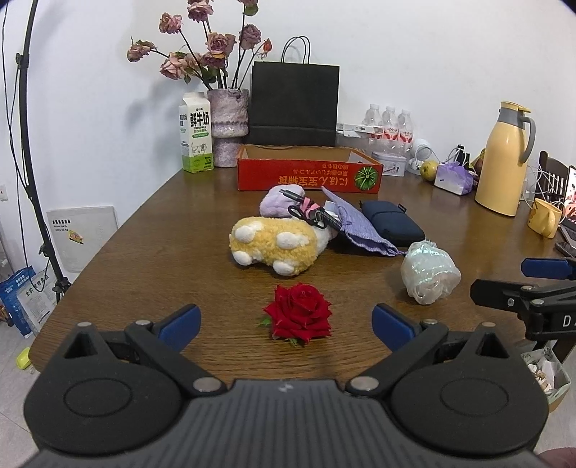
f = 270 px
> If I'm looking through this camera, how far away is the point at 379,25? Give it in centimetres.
67.0
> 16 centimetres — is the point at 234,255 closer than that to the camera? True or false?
False.
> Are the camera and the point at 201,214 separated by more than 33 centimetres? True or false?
True.
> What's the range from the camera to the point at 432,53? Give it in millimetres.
713
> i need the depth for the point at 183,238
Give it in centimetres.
37.9
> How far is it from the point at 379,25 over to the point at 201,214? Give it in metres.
0.874
